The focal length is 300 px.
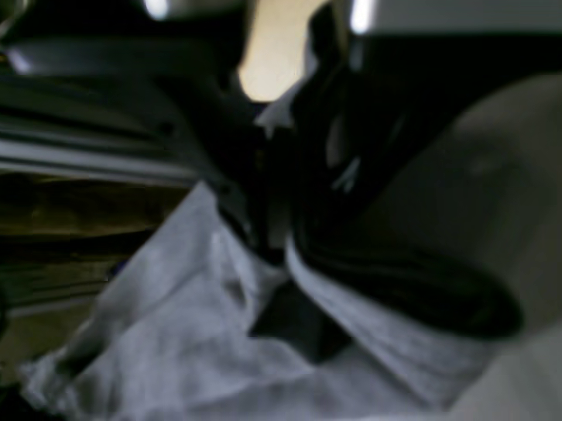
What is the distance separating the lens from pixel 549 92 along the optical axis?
90 millimetres

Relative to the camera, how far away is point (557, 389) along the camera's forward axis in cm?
8.8

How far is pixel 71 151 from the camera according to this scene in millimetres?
281

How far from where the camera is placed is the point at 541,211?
0.09 meters

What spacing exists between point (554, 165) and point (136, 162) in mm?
310

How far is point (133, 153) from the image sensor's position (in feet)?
0.98

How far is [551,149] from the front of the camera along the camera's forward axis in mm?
89

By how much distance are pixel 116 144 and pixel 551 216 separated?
31.3 centimetres

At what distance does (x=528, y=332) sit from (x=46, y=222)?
1.01 meters

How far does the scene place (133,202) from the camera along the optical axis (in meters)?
1.02

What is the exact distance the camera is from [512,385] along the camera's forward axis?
9.6cm

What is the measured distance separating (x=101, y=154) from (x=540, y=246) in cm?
31.8

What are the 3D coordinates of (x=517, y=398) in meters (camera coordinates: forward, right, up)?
(0.095, 0.074, -0.059)

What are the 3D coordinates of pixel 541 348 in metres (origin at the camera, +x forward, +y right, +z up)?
(0.091, 0.078, -0.041)

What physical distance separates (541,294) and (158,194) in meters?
1.12

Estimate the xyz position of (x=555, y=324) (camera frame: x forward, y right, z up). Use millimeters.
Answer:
(88, 80, -34)

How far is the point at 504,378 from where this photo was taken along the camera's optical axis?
97 millimetres
